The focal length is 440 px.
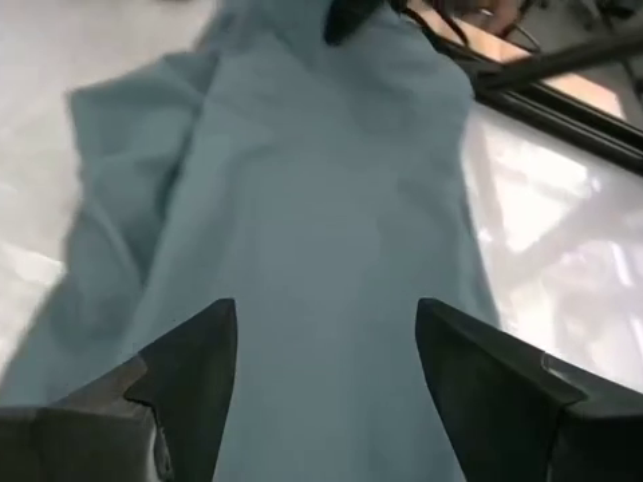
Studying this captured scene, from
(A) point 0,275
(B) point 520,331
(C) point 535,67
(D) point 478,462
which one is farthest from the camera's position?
(C) point 535,67

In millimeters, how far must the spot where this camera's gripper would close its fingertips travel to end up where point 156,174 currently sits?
211

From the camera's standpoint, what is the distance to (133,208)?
0.26 metres

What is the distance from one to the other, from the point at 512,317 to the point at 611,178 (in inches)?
11.21

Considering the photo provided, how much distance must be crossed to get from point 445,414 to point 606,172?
52.6cm

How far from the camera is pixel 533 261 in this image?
37.8 cm

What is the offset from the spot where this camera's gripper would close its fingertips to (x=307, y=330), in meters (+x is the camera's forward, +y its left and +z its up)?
(0.145, 0.010, -0.032)

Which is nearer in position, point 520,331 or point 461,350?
point 461,350

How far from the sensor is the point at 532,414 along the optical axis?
66 mm

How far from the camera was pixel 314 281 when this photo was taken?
27.3 cm

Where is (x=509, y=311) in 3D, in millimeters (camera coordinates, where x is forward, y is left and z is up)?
(335, -140, -53)

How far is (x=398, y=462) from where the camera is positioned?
233mm

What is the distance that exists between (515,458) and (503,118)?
1.633 feet

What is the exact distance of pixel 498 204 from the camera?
0.41 metres

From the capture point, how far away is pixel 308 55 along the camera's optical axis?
37.1 cm

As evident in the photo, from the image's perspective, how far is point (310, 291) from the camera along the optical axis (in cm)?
26.9

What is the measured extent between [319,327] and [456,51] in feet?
1.26

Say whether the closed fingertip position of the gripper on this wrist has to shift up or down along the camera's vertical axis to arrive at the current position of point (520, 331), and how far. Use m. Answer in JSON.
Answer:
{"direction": "down", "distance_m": 0.046}

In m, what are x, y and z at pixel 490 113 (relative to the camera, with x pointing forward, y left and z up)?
(0.502, -0.188, 0.143)

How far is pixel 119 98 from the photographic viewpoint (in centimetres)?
30.5

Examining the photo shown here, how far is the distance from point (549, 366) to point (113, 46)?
0.40 meters

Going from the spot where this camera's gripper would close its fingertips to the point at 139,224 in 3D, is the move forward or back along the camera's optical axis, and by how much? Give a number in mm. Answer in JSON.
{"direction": "forward", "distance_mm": 148}

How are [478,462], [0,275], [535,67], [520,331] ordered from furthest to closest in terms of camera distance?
[535,67], [520,331], [0,275], [478,462]

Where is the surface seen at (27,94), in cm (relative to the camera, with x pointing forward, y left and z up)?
(29.3, 21.1, 10.5)

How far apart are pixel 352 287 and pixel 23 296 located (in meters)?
0.19

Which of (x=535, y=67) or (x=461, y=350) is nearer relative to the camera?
(x=461, y=350)

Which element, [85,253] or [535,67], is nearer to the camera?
[85,253]
